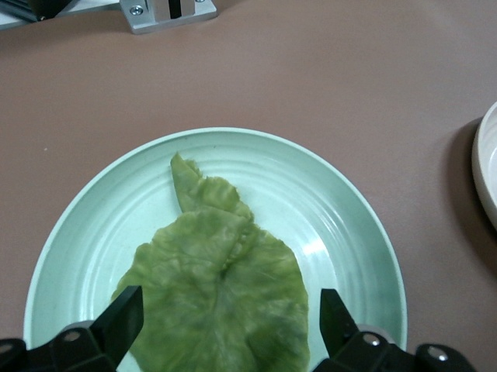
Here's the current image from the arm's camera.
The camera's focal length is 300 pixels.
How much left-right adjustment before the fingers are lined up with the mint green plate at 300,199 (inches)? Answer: Estimate: 1.7 inches right.
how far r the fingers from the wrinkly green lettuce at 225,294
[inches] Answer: About 0.3 inches.
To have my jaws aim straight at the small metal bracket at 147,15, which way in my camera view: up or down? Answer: Needs to go up.
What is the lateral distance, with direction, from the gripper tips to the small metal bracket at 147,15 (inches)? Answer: For the small metal bracket at 147,15: 3.2 inches left.
